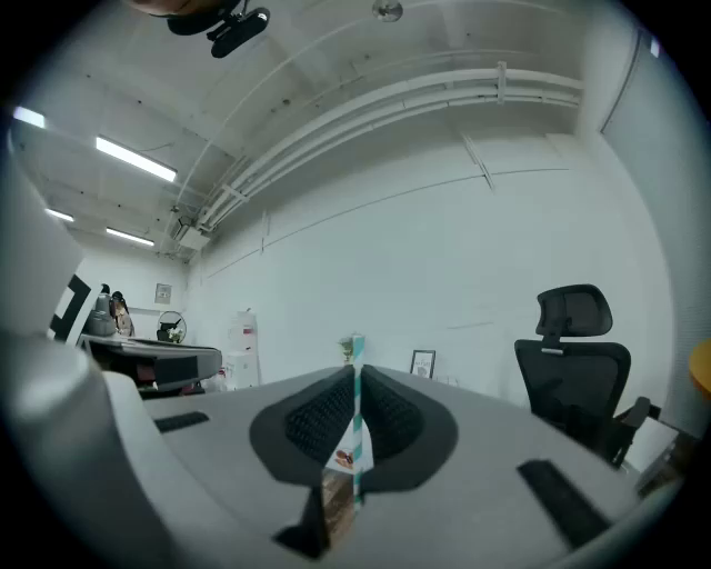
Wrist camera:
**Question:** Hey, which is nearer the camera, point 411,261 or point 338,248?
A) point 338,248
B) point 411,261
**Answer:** B

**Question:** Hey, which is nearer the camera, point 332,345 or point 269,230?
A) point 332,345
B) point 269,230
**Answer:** A

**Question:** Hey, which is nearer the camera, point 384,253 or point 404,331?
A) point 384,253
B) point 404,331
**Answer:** B

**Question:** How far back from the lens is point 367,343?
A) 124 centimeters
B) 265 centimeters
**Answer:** A

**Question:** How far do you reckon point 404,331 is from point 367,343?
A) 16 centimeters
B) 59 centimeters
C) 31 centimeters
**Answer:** C

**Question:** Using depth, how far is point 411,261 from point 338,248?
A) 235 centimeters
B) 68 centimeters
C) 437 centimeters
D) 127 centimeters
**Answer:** B

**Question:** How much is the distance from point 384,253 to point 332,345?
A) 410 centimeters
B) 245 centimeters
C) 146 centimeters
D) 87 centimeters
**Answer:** D

